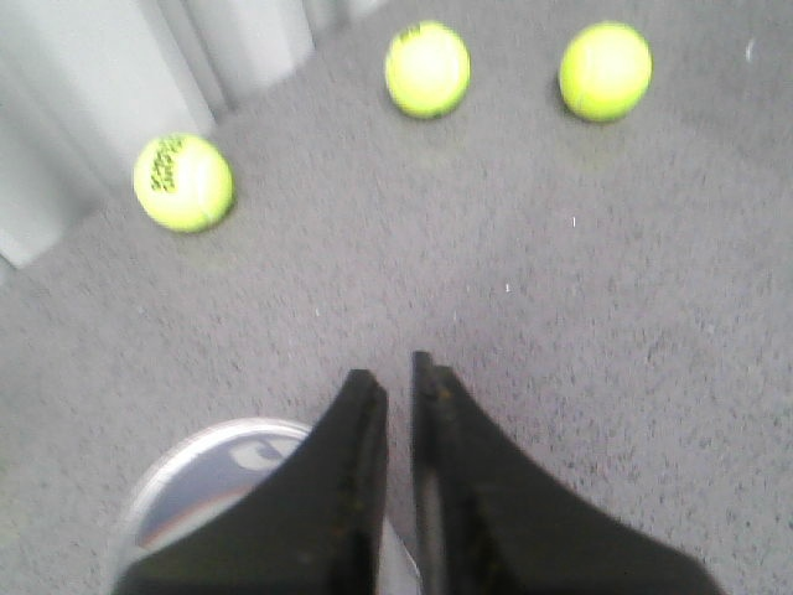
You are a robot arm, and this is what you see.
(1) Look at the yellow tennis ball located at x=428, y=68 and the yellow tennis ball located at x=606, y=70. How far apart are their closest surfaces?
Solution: 70 mm
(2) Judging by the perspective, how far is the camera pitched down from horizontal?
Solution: 61°
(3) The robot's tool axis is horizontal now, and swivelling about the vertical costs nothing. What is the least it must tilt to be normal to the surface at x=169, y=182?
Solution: 66°
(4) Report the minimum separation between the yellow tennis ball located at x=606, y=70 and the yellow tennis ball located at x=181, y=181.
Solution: 264 mm
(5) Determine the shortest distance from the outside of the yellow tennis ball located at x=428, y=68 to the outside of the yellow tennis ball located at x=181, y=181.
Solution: 141 mm
